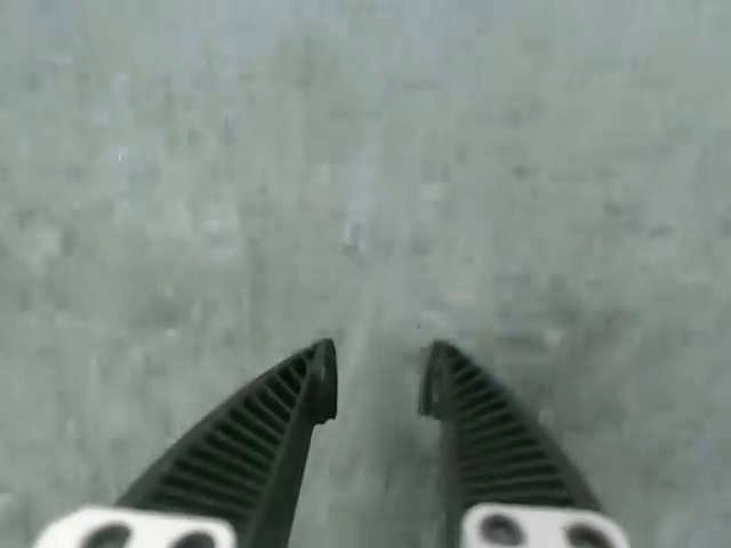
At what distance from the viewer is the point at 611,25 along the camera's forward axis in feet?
0.938

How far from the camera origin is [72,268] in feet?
0.660

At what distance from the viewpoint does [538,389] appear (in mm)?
193

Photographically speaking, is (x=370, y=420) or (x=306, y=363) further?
(x=370, y=420)

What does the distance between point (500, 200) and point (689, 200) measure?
8.8 cm

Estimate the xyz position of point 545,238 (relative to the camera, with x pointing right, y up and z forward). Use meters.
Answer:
(0.079, 0.013, 0.223)

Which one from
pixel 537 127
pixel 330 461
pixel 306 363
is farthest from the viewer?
pixel 537 127

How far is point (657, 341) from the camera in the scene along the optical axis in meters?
0.205

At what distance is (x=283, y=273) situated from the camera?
0.677 feet

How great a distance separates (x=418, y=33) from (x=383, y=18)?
0.068 ft

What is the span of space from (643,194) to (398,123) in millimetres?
116

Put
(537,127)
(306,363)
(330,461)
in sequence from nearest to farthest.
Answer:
(306,363), (330,461), (537,127)

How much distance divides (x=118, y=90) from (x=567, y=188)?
0.689ft

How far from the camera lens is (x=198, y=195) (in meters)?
0.219

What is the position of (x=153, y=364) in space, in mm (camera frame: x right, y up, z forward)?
(-75, -34, 187)

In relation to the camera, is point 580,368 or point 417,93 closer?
point 580,368

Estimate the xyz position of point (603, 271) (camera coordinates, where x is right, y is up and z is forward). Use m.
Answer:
(0.101, -0.001, 0.218)

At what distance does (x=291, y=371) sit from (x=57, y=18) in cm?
24.4

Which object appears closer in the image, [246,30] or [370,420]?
[370,420]

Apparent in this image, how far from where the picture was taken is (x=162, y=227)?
211mm

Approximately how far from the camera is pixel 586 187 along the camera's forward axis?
236 mm

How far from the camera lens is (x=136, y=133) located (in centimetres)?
23.1

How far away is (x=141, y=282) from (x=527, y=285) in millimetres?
153
